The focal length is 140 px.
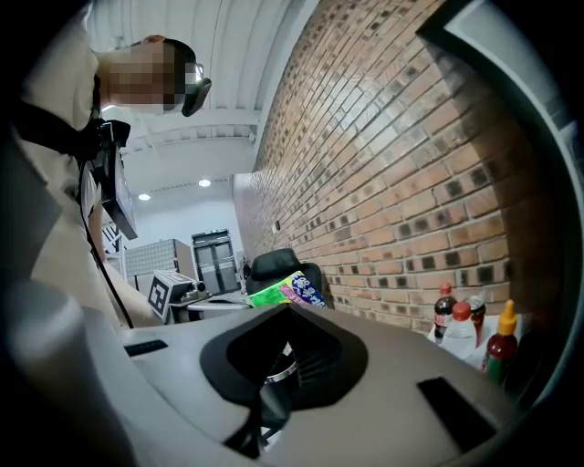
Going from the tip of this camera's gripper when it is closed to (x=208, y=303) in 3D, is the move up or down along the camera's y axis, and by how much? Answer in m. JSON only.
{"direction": "down", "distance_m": 0.071}

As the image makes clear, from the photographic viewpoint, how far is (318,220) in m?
0.794

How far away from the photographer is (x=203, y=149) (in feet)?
5.041

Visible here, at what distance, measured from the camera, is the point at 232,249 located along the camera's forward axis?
5.770 metres

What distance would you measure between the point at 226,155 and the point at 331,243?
183.9 cm

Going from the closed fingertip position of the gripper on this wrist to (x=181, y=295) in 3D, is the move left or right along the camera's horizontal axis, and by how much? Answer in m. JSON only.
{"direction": "left", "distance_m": 0.177}

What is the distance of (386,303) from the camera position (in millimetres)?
458

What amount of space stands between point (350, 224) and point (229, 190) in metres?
6.646

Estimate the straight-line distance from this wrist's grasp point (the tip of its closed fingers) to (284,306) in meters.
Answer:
0.009

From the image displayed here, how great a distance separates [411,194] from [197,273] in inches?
266.99

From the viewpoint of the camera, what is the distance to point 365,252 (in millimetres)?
535

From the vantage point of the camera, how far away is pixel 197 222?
17.715 ft

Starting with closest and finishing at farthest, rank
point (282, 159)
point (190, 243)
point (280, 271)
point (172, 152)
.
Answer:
point (280, 271)
point (282, 159)
point (172, 152)
point (190, 243)

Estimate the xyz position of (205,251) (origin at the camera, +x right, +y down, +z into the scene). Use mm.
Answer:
(-3659, 840, 5435)

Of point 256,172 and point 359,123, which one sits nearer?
point 359,123

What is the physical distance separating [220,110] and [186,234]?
5.591 m

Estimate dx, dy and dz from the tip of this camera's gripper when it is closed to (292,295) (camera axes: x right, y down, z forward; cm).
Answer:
(1.1, 4.6, 9.8)

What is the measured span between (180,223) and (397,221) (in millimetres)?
6959

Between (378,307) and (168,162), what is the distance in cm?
255.6

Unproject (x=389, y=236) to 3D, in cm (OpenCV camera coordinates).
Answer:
(35.6, 1.7, 42.9)

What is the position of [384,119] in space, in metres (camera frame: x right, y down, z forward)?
(0.319, -0.377, 0.330)

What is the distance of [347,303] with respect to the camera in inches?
26.58

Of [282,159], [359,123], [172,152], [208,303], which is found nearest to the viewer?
[208,303]

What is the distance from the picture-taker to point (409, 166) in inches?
12.40

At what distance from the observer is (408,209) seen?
1.151ft

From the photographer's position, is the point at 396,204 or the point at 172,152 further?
the point at 172,152

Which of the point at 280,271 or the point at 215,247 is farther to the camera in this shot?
the point at 215,247
